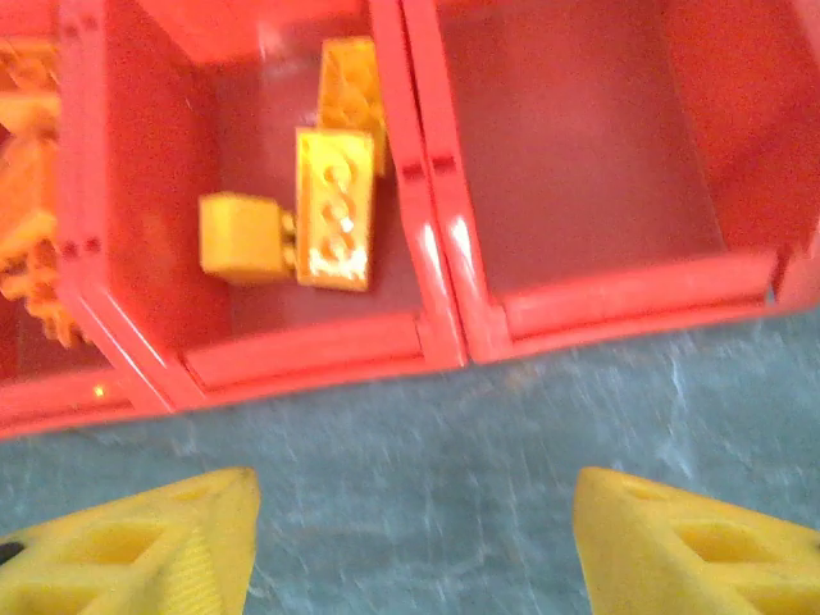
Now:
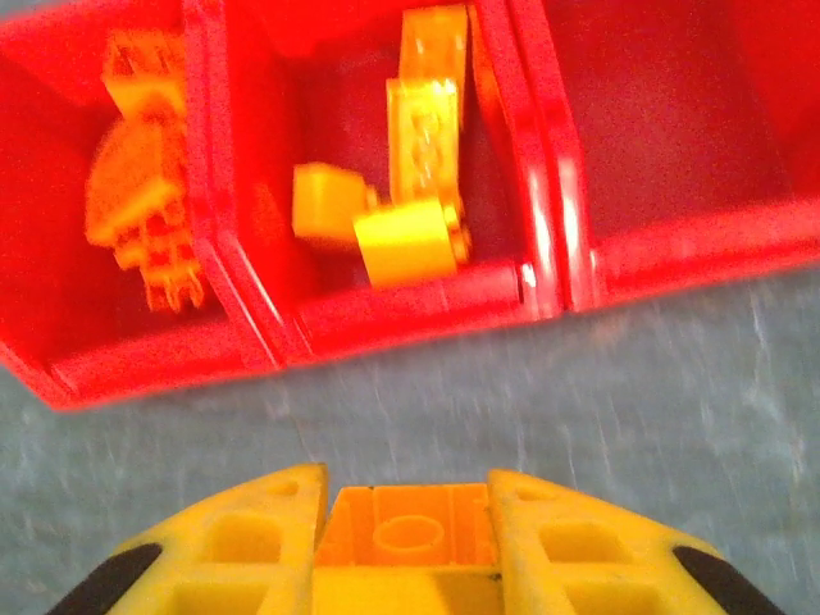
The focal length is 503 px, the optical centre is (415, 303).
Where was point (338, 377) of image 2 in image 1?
[247, 415]
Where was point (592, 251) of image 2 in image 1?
[491, 307]
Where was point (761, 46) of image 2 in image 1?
[692, 78]
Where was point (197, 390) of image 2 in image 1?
[103, 423]
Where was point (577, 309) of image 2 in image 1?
[480, 361]
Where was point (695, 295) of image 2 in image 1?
[614, 341]
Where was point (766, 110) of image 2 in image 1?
[697, 146]
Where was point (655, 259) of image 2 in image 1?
[562, 313]
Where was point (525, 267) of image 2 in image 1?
[423, 320]
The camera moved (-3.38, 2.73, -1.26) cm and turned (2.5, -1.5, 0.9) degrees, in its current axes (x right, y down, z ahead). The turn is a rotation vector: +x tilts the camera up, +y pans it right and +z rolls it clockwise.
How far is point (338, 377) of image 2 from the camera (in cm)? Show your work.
Same point in image 1: (247, 415)
Lens distortion: small
With the camera's turn undone = (247, 415) rotated by (-2.5, 1.5, -0.9) degrees = (262, 440)
Shift in x = 262 − 338 = -76 px
Pixels from centre = 262 − 415 = -153 px
Depth = (focal length × move right − pixels from centre × move ahead) / shift = (503 × (-3.38) − (-153) × (-1.26)) / (-76) = (-1700.14 − 192.78) / (-76) = -1892.92 / (-76) = 24.9 cm
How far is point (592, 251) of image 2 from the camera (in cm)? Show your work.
Same point in image 1: (491, 307)
Lens distortion: small
With the camera's turn undone = (491, 307) rotated by (-2.5, 1.5, -0.9) degrees = (505, 328)
Shift in x = 505 − 592 = -87 px
Pixels from centre = 505 − 415 = 90 px
Depth = (focal length × move right − pixels from centre × move ahead) / shift = (503 × (-3.38) − 90 × (-1.26)) / (-87) = (-1700.14 − (-113.4)) / (-87) = -1586.74 / (-87) = 18.2 cm
